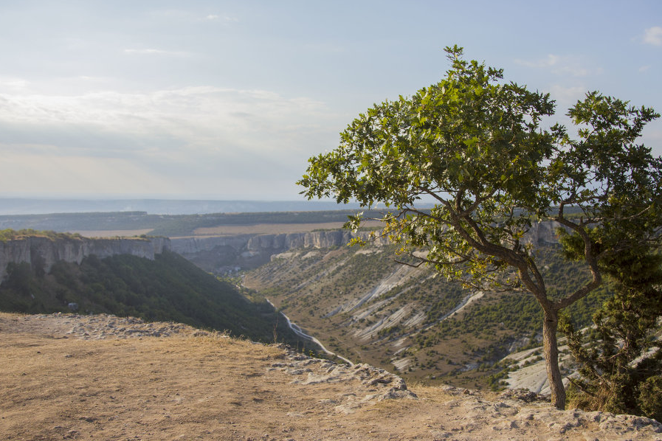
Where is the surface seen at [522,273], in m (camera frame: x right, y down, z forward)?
(3.90, 1.07, 8.74)

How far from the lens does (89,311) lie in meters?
36.1

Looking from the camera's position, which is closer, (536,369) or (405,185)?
(405,185)

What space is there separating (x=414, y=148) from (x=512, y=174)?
5.17 ft

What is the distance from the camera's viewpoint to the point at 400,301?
54612 millimetres

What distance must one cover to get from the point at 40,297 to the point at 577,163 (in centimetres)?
3872

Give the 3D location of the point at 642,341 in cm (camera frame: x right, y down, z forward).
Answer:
(799, 309, 1079)

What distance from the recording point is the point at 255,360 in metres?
10.4

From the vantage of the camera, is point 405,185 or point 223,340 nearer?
point 405,185

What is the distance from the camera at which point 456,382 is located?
3090 centimetres

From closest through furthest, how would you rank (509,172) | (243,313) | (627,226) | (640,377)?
(509,172) < (627,226) < (640,377) < (243,313)

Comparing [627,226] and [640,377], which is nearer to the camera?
[627,226]

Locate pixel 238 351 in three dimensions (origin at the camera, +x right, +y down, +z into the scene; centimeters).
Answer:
(-233, 332, 1121)

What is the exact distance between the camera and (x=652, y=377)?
10.1 m

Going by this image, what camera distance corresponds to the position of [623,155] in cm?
822

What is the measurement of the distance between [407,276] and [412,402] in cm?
5478

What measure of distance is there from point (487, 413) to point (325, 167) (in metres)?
5.07

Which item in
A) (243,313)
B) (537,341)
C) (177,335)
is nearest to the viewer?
(177,335)

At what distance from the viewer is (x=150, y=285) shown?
161 feet

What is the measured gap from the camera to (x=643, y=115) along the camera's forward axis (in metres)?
8.42

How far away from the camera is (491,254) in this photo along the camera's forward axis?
877cm

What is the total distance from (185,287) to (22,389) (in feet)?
159

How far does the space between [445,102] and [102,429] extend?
6.78m
